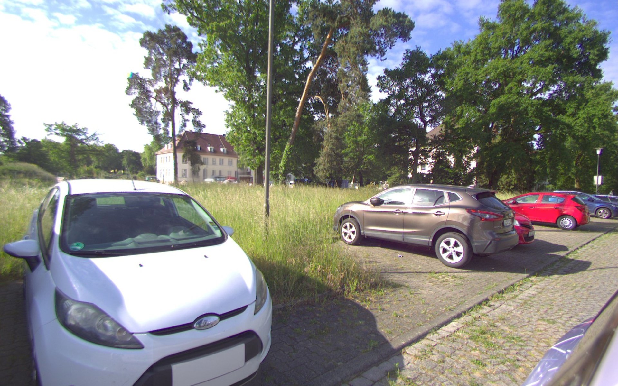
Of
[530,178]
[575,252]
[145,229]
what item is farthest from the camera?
[530,178]

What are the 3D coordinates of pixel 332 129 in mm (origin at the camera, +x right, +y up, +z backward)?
(2445, 5156, -28644)

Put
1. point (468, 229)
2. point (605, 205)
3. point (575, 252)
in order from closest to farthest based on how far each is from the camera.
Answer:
1. point (468, 229)
2. point (575, 252)
3. point (605, 205)

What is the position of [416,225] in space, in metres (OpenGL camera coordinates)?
(2.39, -0.74, -6.84)

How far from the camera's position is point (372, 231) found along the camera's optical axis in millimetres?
7742

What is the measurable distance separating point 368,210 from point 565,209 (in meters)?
10.6

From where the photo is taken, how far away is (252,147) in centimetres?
3244

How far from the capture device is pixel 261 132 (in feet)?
103

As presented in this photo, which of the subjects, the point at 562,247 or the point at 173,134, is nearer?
the point at 562,247

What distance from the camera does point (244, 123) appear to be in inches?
1342

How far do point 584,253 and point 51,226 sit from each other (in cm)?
1078

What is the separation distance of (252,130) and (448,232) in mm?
27521

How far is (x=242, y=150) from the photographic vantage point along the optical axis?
33.8 m

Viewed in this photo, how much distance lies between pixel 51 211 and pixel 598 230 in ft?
56.9

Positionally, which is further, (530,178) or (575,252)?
(530,178)

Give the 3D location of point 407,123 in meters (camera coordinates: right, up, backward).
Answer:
(10.47, 6.50, -32.64)

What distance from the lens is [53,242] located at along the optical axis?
3413mm

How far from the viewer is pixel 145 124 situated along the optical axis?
42749 mm

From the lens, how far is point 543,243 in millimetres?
9250

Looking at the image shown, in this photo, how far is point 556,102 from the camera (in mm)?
43152

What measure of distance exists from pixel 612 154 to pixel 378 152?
65.5m

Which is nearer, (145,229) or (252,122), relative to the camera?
(145,229)

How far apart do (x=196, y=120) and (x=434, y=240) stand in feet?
142
